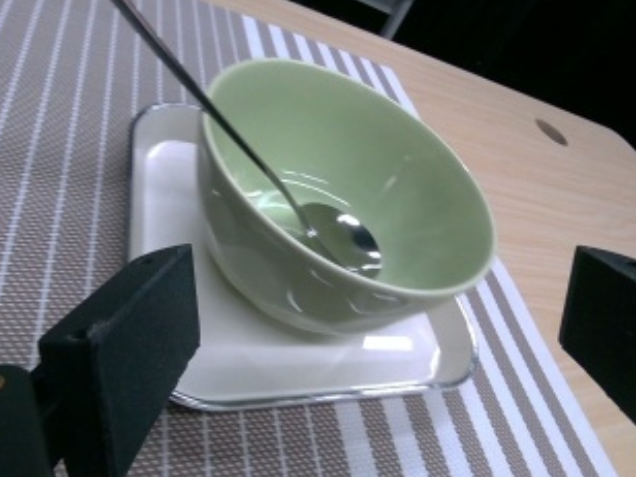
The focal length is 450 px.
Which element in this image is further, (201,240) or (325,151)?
(325,151)

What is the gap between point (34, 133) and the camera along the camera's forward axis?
20.0 centimetres

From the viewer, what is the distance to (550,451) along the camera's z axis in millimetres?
207

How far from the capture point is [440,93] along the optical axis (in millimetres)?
449

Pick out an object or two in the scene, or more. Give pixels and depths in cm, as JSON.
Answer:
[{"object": "bowl", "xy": [358, 184], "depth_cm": 22.7}]

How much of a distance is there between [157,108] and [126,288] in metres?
0.159

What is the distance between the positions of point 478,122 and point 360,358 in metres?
0.336

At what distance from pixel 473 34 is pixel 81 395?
9.346 feet

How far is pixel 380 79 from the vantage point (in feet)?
1.325

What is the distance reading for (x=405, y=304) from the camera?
0.138 meters

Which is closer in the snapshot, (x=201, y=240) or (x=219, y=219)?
(x=219, y=219)

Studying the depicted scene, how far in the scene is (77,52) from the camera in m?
0.247

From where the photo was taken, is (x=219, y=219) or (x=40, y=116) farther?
(x=40, y=116)

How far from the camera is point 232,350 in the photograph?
17.1 cm

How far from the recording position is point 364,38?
0.457 m

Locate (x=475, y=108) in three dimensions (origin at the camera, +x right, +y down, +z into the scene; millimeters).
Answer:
(169, -139, 469)

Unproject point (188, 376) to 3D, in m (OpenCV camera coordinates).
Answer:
(-0.044, 0.048, 0.157)

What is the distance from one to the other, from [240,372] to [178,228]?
0.224 ft
